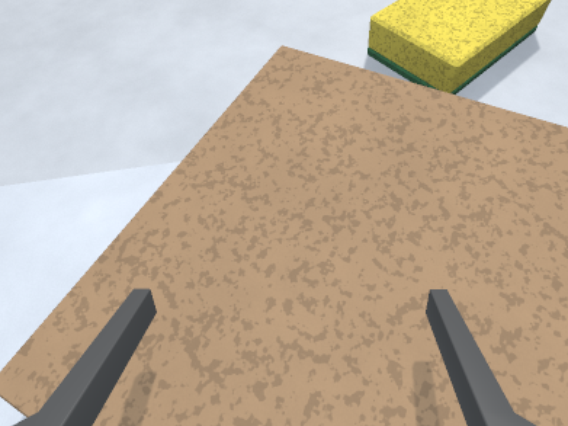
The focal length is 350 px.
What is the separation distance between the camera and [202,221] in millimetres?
168

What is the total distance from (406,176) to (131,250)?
132mm

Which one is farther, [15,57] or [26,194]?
[15,57]

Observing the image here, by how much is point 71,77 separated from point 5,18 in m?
0.124

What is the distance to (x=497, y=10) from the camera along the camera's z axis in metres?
0.220

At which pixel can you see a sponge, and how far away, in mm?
[456,25], 217 mm

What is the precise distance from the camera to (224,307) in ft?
0.482

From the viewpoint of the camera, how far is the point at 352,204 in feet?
0.534

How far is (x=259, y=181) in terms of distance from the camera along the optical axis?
176 mm

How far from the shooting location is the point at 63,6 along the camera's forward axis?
1.099 ft

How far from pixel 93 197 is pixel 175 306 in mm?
108

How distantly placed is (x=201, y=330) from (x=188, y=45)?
235 millimetres

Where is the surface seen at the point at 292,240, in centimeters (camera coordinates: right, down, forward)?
(0.4, 1.2, 15.8)

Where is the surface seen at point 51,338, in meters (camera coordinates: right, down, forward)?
(-0.091, 0.049, 0.151)

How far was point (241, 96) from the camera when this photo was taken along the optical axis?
0.208m

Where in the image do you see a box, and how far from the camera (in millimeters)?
(340, 284), 145 millimeters

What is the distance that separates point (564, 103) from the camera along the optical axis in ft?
0.698
